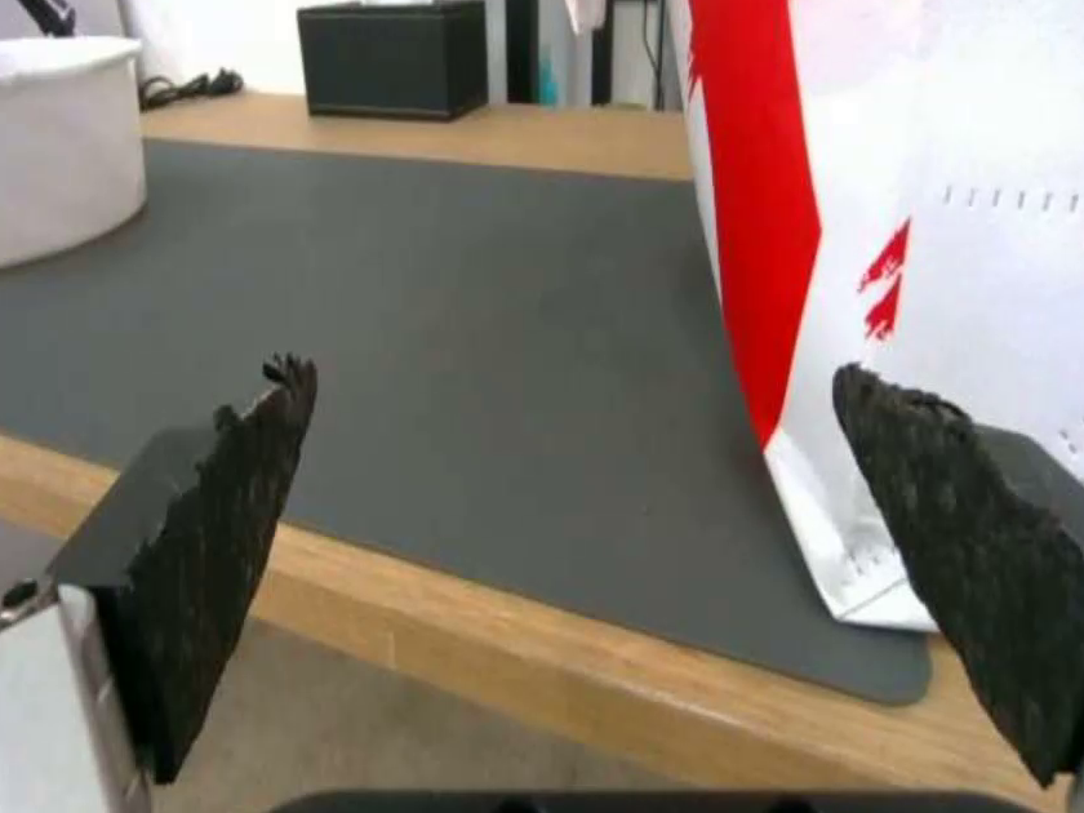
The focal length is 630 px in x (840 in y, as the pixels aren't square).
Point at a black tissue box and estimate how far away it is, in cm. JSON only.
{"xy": [378, 61], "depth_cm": 74.6}
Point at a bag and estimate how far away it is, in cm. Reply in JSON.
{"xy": [916, 112], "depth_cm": 15.4}
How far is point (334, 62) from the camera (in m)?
0.765
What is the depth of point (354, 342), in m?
0.341
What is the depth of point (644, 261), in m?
0.410
